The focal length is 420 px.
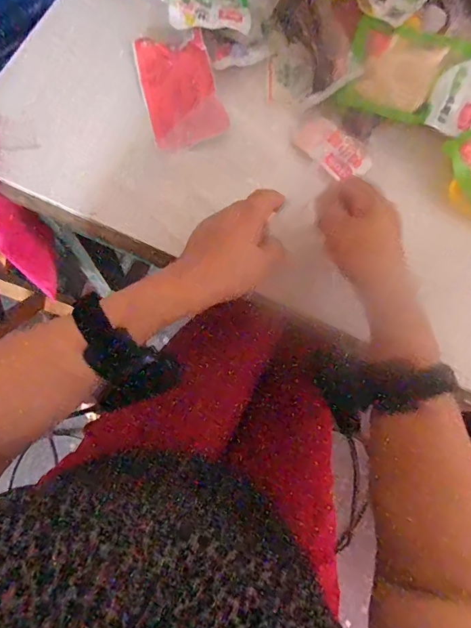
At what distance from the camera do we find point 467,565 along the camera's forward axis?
0.897ft

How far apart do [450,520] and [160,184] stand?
36.6 cm

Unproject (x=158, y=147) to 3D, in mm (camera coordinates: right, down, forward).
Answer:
(-76, -163, 407)

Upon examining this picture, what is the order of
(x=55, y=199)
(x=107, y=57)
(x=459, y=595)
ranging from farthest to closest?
(x=107, y=57) > (x=55, y=199) > (x=459, y=595)

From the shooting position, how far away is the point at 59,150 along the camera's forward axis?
1.295 ft

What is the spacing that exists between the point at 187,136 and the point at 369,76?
0.603 ft

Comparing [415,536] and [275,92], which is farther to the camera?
[275,92]

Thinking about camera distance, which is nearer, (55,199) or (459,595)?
(459,595)

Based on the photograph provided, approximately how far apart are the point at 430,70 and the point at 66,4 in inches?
15.14

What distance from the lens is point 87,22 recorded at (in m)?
0.438

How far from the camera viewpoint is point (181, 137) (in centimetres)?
41.1

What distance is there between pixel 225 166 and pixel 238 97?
0.073 metres

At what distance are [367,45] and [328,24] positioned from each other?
46mm

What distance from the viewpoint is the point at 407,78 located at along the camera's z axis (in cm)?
40.5

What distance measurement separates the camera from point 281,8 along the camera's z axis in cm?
43.3

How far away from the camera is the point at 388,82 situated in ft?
1.328

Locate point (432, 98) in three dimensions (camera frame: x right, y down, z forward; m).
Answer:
(0.189, -0.208, 0.408)

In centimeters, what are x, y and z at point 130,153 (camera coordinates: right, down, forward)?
(-10.3, -15.7, 40.4)

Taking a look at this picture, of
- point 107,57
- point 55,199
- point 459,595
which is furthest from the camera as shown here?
point 107,57

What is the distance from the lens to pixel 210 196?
0.417 meters

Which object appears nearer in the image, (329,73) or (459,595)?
(459,595)

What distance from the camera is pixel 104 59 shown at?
16.79 inches

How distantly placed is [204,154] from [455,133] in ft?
0.801
